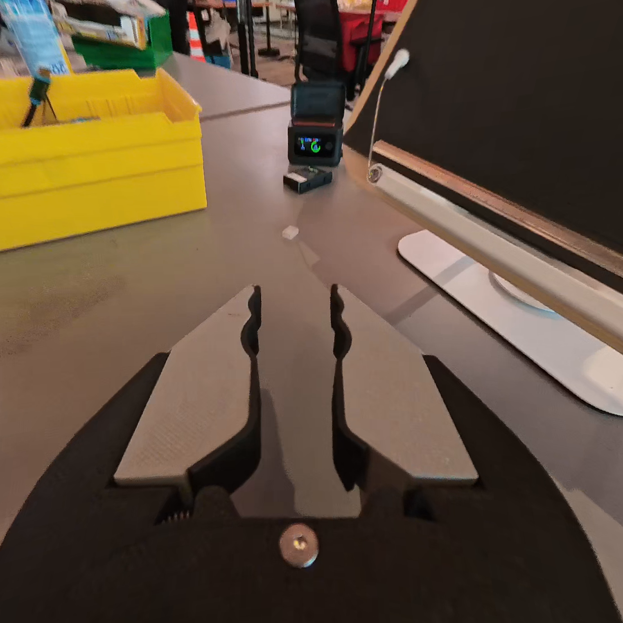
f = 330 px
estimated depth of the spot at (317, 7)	207.5 centimeters
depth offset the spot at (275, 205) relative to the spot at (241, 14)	-116.4 centimeters
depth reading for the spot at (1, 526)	15.4 centimeters
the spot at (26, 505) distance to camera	5.5 centimeters
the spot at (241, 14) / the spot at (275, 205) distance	173.6 centimeters
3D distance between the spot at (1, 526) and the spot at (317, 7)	275.9 centimeters
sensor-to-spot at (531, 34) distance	19.4 centimeters
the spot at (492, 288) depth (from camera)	29.6 centimeters
